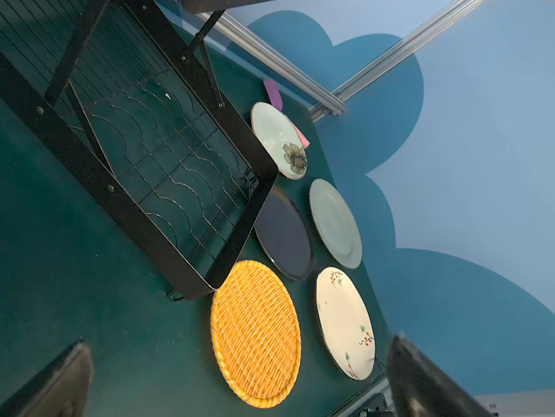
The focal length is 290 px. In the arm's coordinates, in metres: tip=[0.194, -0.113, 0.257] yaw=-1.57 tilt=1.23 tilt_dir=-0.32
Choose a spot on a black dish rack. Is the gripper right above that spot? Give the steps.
Black dish rack: at (80, 147)
Where the gripper would land: (32, 396)
Offset right in the picture ≈ -0.042 m (measured in the arm's xy plane; from this camera angle, the point appears right of the landing spot)
Offset up in the picture ≈ 0.183 m
Picture right, in the arm's axes = (cos(yaw), sin(yaw)) = (cos(-1.57), sin(-1.57)) = (0.001, -1.000)
Picture up, in the arm's axes = (-sin(yaw), cos(yaw)) = (1.000, 0.001)
Move = offset right × picture right + offset up × picture up = -0.042 × (0.001, -1.000) + 0.183 × (1.000, 0.001) = (0.183, 0.042) m
Goal = tip + move = (0.194, -0.113) + (0.183, 0.042) = (0.377, -0.071) m
Distance to move = √(0.183² + 0.042²) = 0.188 m
Lined up (within 0.02 m)? 0.188 ≥ 0.02, so no
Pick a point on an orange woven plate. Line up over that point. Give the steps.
Orange woven plate: at (254, 332)
Where the gripper would land: (32, 396)
Offset right in the picture ≈ 0.253 m
Offset up in the picture ≈ 0.077 m
Picture right, in the arm's axes = (cos(yaw), sin(yaw)) = (cos(-1.57), sin(-1.57)) = (0.001, -1.000)
Picture up, in the arm's axes = (-sin(yaw), cos(yaw)) = (1.000, 0.001)
Move = offset right × picture right + offset up × picture up = 0.253 × (0.001, -1.000) + 0.077 × (1.000, 0.001) = (0.077, -0.253) m
Goal = tip + move = (0.194, -0.113) + (0.077, -0.253) = (0.271, -0.366) m
Distance to move = √(0.077² + (-0.253)²) = 0.264 m
Lined up before the move (within 0.02 m)? 0.264 ≥ 0.02, so no
